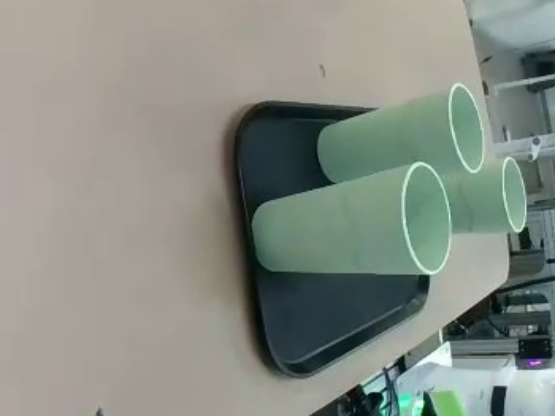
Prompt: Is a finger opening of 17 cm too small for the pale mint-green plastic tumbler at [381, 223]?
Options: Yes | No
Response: No

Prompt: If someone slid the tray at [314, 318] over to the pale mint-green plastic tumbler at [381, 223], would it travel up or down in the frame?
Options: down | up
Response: up

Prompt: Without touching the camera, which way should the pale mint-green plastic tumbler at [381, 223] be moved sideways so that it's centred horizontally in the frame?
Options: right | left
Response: left

